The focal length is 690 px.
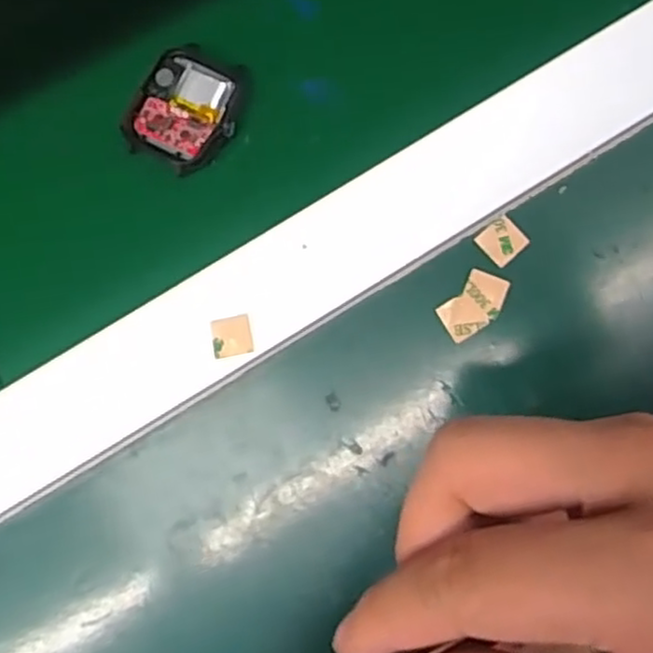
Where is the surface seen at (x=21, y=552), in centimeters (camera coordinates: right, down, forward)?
(-29.6, 22.2, 86.4)

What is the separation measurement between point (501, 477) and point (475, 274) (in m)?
0.11

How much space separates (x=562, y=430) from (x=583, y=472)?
0.035ft

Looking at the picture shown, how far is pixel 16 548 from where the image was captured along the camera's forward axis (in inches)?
33.94

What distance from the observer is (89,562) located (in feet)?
2.92

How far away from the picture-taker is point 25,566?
0.87 meters

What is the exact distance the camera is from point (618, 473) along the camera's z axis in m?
0.15

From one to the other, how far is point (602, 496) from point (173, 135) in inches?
8.26

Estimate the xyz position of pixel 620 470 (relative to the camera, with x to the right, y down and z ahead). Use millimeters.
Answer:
(65, 31, 147)

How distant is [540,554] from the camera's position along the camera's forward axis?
0.14 meters

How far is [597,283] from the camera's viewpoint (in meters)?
0.42

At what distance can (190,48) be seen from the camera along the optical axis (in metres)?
0.28

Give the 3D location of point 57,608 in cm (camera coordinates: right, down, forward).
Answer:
(-26.3, 28.5, 87.8)

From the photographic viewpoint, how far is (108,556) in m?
0.90

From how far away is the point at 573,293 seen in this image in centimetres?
43.8

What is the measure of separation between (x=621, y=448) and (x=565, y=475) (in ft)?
0.05
